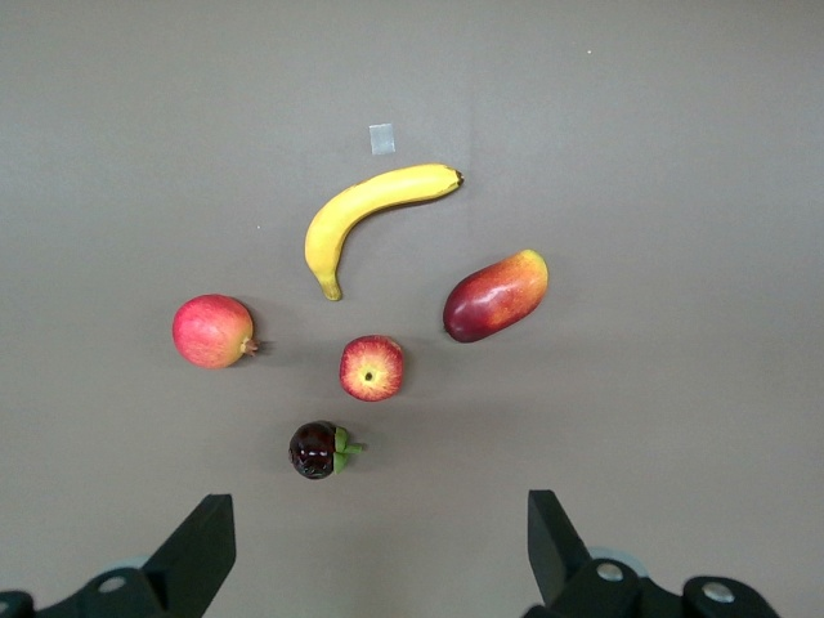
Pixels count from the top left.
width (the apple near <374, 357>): 6 cm
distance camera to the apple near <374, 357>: 50 cm
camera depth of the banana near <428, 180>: 50 cm
